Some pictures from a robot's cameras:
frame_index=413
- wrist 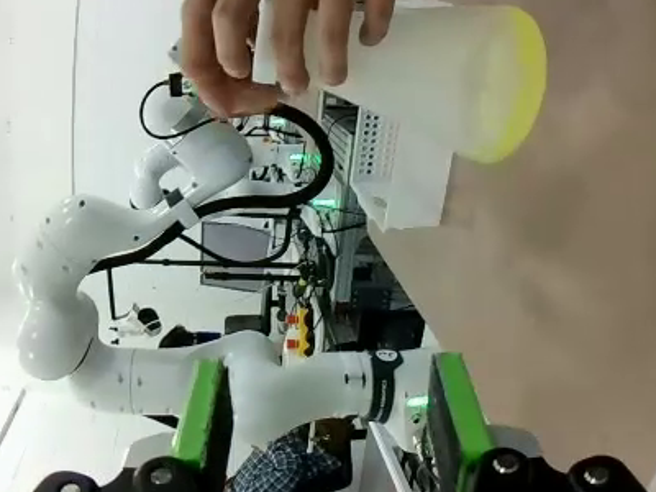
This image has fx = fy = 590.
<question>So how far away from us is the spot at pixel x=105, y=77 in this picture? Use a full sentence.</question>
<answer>The distance from the camera to the spot at pixel x=105, y=77 is 3.93 m.</answer>
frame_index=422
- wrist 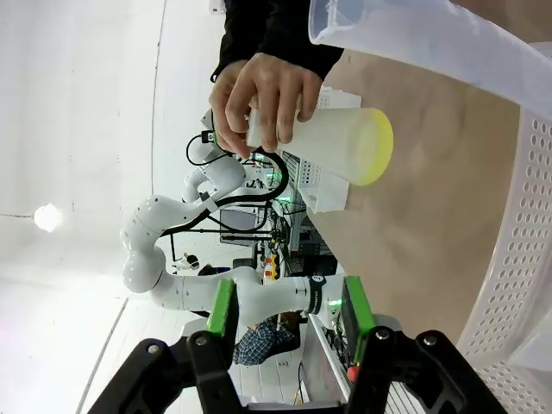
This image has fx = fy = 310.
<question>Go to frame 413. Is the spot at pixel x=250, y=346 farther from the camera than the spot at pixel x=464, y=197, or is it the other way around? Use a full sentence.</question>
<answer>Comparing how far the spot at pixel x=250, y=346 and the spot at pixel x=464, y=197 are from the camera, the farther is the spot at pixel x=250, y=346.</answer>
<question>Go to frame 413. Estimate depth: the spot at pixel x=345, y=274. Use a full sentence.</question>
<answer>In camera coordinates, the spot at pixel x=345, y=274 has a depth of 2.06 m.</answer>
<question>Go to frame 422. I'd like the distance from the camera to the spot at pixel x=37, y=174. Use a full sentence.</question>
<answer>The spot at pixel x=37, y=174 lies at roughly 3.68 m from the camera.</answer>
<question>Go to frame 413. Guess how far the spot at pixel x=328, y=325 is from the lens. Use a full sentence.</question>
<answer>Seen from the camera, the spot at pixel x=328, y=325 lies at a depth of 2.11 m.</answer>
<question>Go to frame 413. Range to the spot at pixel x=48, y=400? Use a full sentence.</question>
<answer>The range from the camera to the spot at pixel x=48, y=400 is 3.54 m.</answer>
